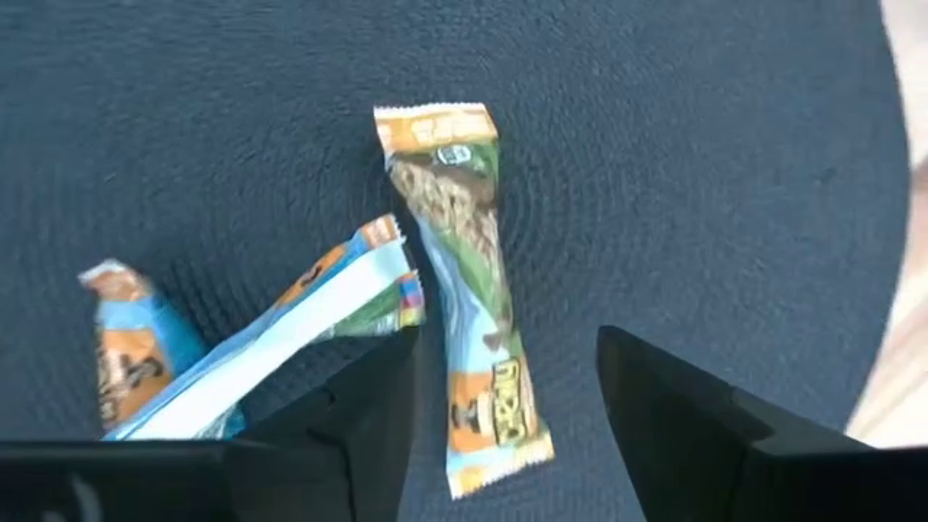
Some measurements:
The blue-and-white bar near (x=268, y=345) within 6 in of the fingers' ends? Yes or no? Yes.
